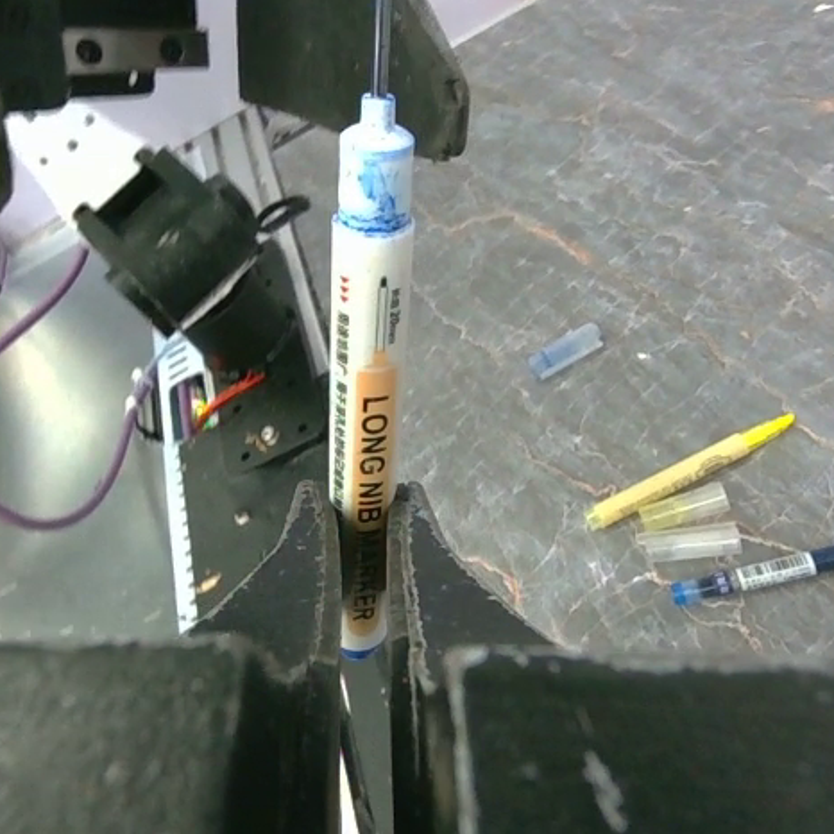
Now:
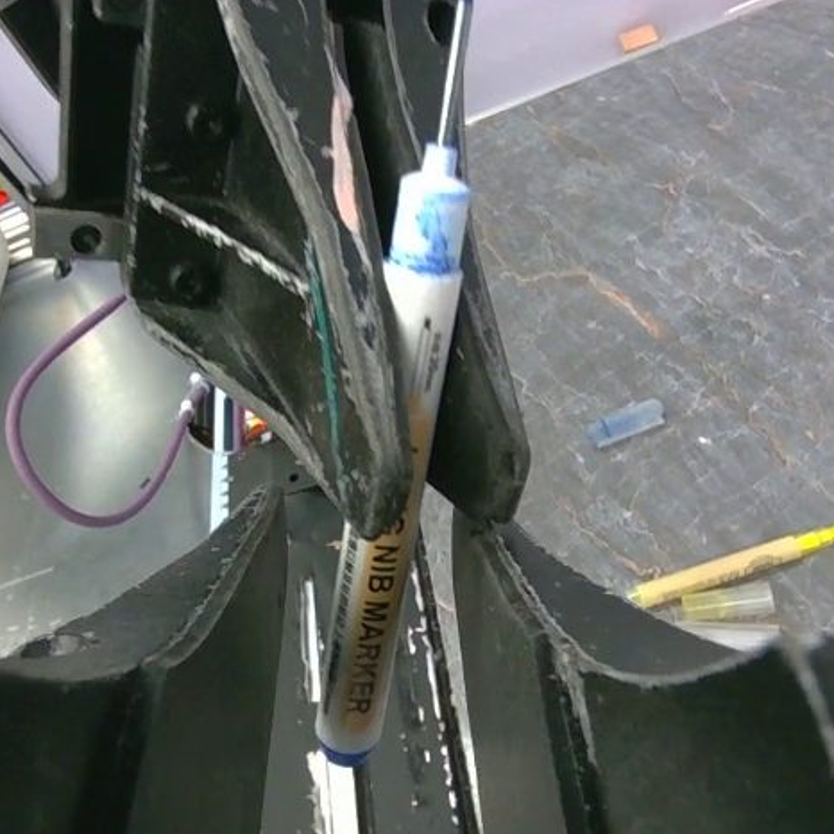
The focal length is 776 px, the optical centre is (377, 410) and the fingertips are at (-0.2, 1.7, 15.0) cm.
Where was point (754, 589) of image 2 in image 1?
[707, 491]
